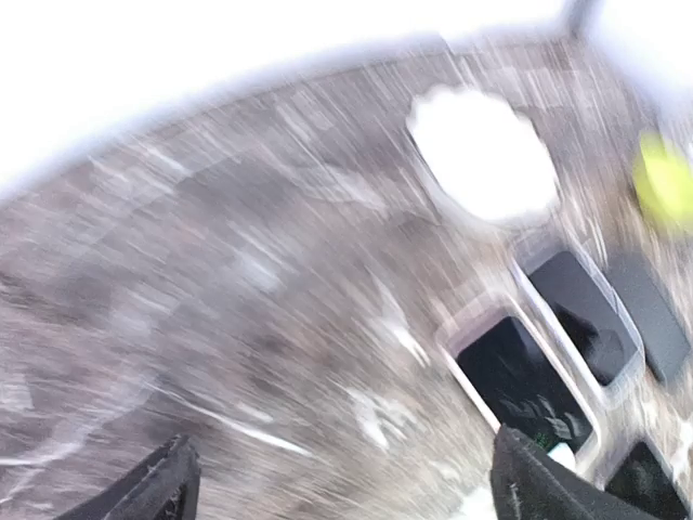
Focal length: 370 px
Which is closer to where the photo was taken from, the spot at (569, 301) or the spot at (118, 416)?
The spot at (118, 416)

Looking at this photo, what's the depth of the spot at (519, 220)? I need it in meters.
0.337 m

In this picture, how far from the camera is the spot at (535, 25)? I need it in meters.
0.536 m

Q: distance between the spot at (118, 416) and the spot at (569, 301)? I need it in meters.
0.401 m

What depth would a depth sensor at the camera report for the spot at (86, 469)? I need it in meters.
0.223 m

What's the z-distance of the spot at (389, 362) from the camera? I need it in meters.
0.278 m

